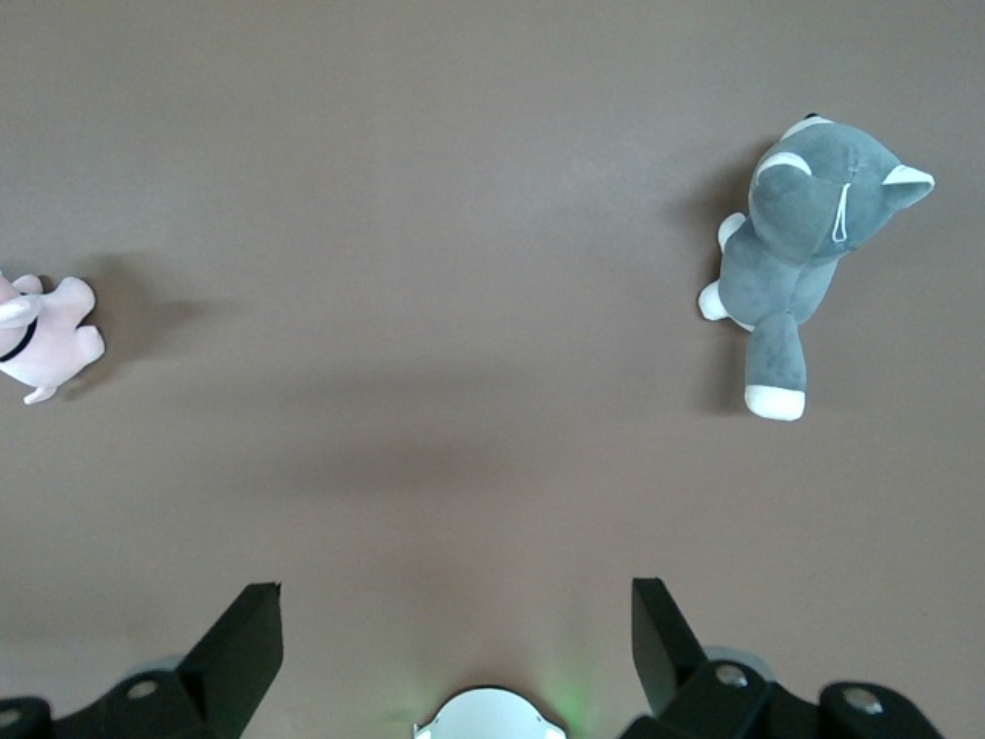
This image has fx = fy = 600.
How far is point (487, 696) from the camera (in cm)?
72.2
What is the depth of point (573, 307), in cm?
64.6
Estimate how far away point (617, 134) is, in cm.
61.1
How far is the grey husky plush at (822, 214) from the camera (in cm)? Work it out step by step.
Physical size ≈ 20.0 cm
Opposite edges: (748, 343), (869, 134)
Size in pixels = √((869 - 748)² + (343 - 134)²) = 241 px
Depth = focal length · physical size / size in pixels = 600 · 20.0 / 241 = 49.8 cm
